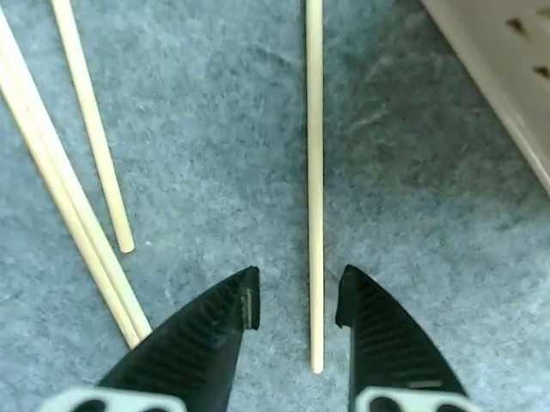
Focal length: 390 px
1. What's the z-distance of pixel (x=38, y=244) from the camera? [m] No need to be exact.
The depth is 0.15 m.
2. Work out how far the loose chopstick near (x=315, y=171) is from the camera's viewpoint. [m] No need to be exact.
That's 0.15 m.
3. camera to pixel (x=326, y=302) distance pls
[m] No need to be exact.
It's 0.17 m away.
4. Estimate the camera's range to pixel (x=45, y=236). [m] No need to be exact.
Approximately 0.15 m.
